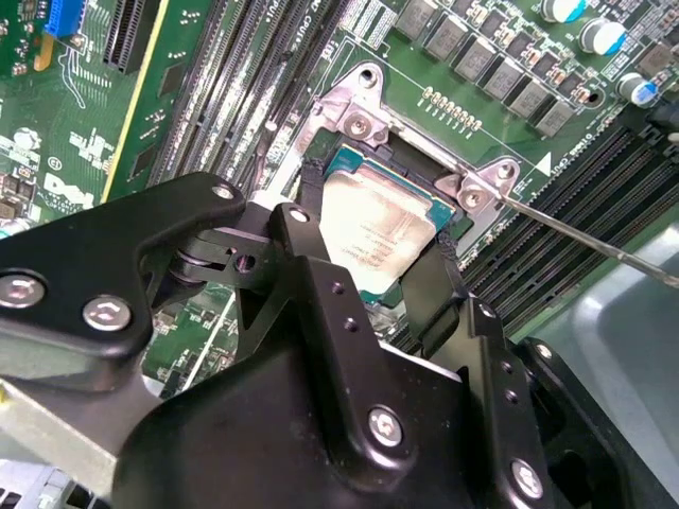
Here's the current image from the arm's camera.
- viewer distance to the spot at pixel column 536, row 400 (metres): 0.104
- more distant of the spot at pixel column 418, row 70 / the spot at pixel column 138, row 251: spot at pixel column 418, row 70
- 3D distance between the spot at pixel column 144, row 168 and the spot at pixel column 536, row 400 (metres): 0.136
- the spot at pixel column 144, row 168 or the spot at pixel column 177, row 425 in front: spot at pixel column 177, row 425
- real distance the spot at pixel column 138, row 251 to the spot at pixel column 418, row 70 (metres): 0.097
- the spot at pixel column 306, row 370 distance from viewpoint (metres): 0.072
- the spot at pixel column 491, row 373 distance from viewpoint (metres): 0.087
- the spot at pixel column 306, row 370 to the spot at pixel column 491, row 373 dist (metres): 0.040
